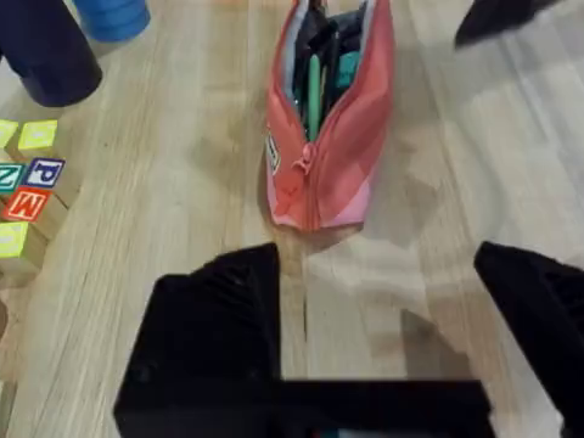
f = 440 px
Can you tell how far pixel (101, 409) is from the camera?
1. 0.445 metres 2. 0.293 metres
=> 2
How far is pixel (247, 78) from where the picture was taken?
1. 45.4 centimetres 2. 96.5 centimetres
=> 1
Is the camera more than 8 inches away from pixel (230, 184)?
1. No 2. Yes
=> 2
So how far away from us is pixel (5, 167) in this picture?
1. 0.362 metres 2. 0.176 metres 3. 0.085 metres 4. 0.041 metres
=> 1
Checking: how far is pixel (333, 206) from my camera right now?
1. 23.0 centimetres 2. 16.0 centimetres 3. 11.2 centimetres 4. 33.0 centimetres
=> 4
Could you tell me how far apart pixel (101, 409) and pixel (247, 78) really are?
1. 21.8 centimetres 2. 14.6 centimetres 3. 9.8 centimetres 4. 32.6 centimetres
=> 4
